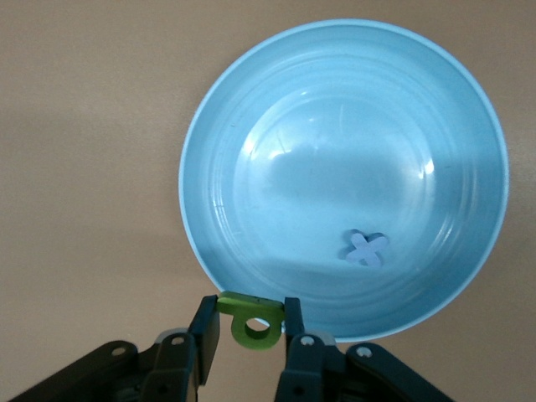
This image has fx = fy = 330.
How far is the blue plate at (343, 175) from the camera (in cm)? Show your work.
Real size ≈ 19.5 cm
Edges: (198, 108), (495, 240)
Size in the image = √((495 - 198)² + (240 - 108)²) = 325 px
Distance = focal length × real size / size in the image = 330 × 19.5 / 325 = 19.8 cm
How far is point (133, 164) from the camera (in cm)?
23.1
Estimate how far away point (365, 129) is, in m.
0.211
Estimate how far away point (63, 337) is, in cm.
25.9
